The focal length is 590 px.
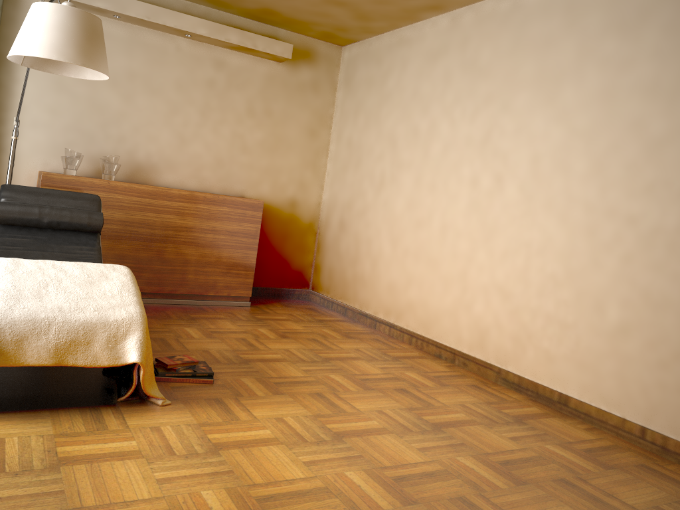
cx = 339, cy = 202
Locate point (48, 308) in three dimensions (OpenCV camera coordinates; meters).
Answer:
(-1.14, 0.42, 2.30)

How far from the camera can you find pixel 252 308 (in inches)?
191

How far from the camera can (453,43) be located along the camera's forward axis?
4.27m

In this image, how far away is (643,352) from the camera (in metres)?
2.80

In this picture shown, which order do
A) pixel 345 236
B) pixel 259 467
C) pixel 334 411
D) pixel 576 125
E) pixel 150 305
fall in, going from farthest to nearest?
pixel 345 236 > pixel 150 305 > pixel 576 125 > pixel 334 411 > pixel 259 467

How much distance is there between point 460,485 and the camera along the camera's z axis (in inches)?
82.5

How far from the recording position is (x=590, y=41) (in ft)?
10.7

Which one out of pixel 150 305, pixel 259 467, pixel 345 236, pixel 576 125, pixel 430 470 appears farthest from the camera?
pixel 345 236

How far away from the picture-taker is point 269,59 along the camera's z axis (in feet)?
17.4

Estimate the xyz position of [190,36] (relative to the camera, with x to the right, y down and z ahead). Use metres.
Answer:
(-1.24, -1.38, 4.86)

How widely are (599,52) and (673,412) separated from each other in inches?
72.9

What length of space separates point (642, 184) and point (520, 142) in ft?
2.80

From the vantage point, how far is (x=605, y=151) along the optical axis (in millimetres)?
3099

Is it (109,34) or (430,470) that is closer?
(430,470)

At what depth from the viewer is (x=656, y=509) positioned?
6.92 ft

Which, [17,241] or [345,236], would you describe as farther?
[345,236]

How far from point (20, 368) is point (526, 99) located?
3104 mm

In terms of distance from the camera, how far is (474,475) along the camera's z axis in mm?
2191

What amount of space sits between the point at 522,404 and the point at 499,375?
0.35 meters

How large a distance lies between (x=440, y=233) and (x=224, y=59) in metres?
2.46

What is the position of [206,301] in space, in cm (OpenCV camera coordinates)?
(-107, 80, 472)

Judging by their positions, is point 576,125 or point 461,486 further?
point 576,125

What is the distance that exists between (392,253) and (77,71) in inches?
103
